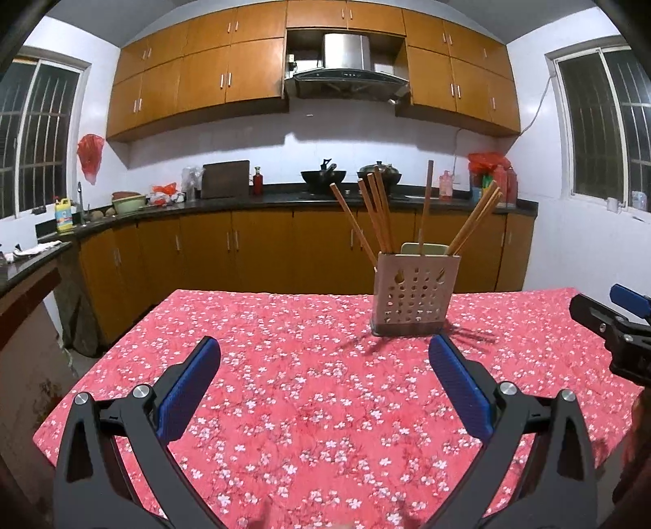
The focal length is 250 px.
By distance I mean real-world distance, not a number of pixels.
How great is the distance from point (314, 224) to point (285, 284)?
429 millimetres

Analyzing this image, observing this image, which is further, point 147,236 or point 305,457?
point 147,236

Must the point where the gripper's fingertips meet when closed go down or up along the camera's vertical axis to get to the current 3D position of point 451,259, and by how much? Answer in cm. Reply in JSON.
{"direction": "up", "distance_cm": 4.2}

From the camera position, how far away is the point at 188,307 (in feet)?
1.536

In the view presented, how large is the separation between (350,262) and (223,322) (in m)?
1.193

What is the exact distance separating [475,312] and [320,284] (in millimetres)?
1194

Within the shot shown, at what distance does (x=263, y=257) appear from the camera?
4.994 ft

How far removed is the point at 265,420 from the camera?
234mm

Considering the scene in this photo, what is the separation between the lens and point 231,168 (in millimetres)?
1830

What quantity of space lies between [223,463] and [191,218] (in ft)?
5.030

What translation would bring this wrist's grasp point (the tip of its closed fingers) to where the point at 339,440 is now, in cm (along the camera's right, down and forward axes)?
(1.5, 14.6, 8.2)

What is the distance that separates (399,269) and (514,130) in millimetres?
2245

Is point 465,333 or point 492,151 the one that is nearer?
point 465,333

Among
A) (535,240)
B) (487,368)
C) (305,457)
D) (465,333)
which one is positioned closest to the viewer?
(305,457)

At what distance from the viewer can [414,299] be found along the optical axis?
1.237 feet

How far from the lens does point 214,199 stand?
5.757 feet

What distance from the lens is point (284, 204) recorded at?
4.690 ft

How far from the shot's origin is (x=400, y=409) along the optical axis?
0.248 m

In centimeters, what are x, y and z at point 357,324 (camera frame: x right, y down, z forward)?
(5.8, 10.7, 43.6)

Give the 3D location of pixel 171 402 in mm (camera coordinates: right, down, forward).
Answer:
(-51, 46, 63)

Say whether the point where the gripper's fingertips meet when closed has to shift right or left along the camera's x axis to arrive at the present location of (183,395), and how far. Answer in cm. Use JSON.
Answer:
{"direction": "left", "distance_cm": 5.1}

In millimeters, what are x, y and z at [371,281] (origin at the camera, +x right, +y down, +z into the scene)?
(301, 113, 1614)

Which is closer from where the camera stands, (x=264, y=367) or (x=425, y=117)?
(x=264, y=367)

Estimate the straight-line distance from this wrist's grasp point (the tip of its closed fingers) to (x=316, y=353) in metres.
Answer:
0.249

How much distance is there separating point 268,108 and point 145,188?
1.372 metres

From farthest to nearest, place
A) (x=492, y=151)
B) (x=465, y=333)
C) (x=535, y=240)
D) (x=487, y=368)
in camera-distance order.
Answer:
(x=492, y=151), (x=535, y=240), (x=465, y=333), (x=487, y=368)

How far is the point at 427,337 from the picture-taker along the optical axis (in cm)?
38.7
